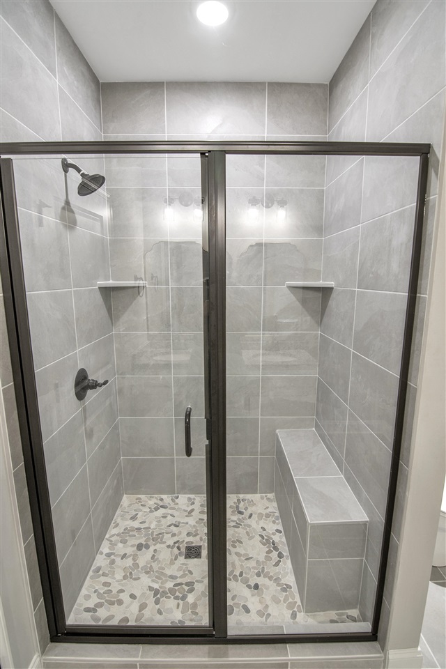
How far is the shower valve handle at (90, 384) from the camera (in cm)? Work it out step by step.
Edges: (74, 382), (108, 382)
True size ~ 17.7 cm
Size in the image = 108 - 74 = 34 px
Focal length ~ 300 px
Depth = focal length * true size / size in the image = 300 * 17.7 / 34 = 156.2 cm
